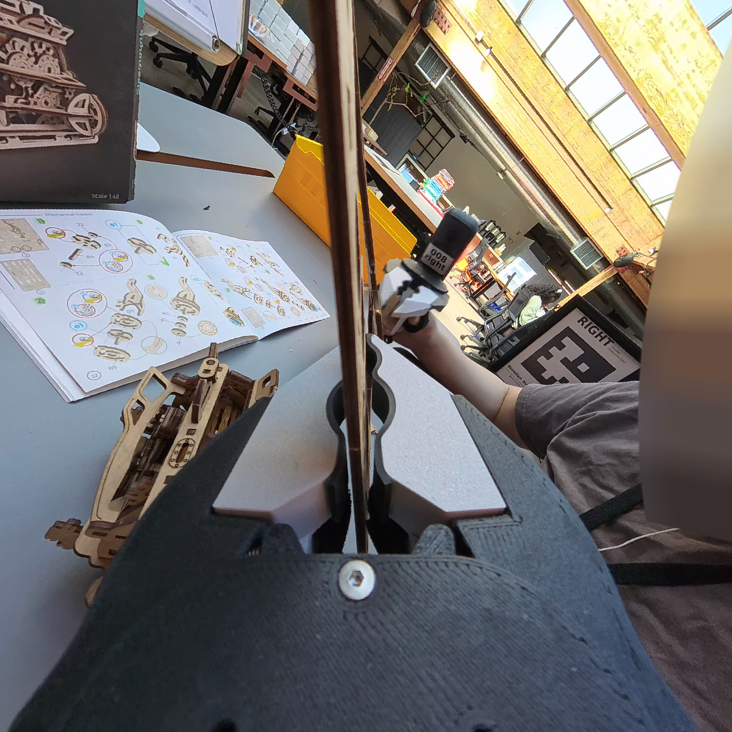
**From where the camera stands, is the open instruction booklet at (x=158, y=285) or the yellow bin at (x=309, y=190) closer? Reply in plain English.**
The nearer one is the open instruction booklet.

**Estimate depth: the framed black-and-white marker card at (x=570, y=356). Give it in inches. Reply in plain English.**
About 32 inches from the camera.

**What's the range from the camera to the spot at (x=104, y=344)? Give it in inches. Reply in plain English.**
Roughly 8 inches from the viewpoint.

**Now determine: the spot at (x=715, y=26) or the spot at (x=317, y=146), which is farther from the camera? Reply in plain English.**
the spot at (x=715, y=26)

